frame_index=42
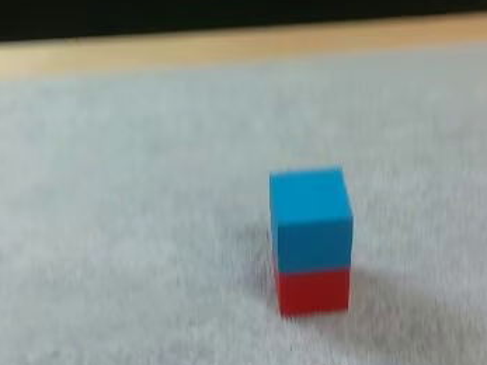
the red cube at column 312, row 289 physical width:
38 mm
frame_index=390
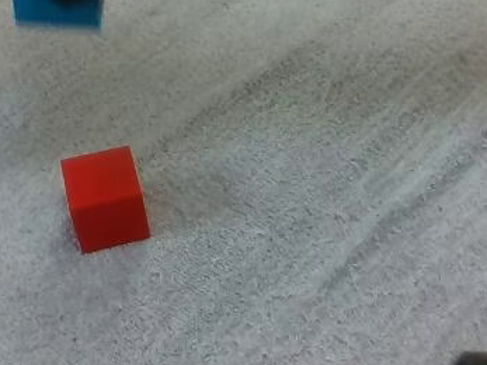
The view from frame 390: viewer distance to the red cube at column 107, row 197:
459 mm
